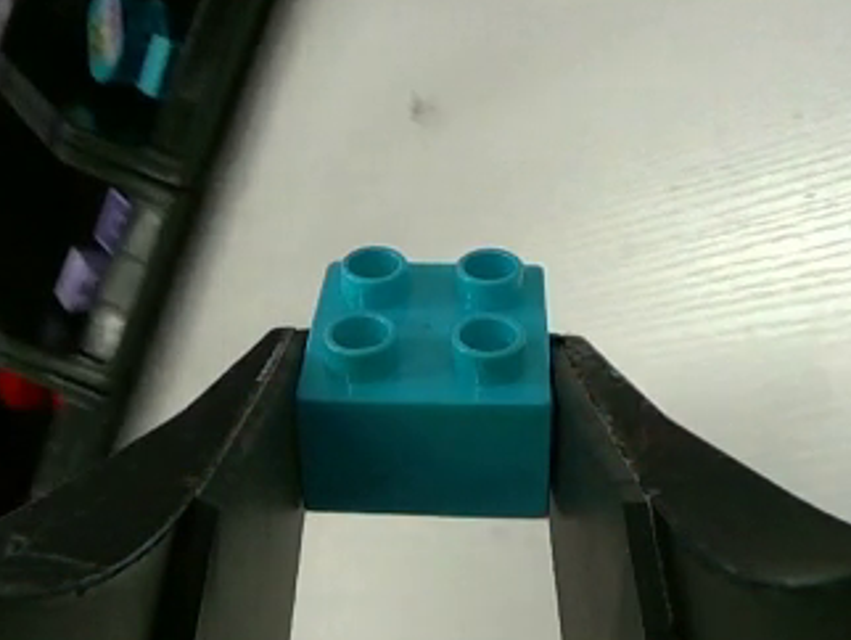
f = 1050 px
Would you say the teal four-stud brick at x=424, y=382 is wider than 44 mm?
No
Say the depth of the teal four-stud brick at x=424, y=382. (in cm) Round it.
Somewhere near 13 cm.
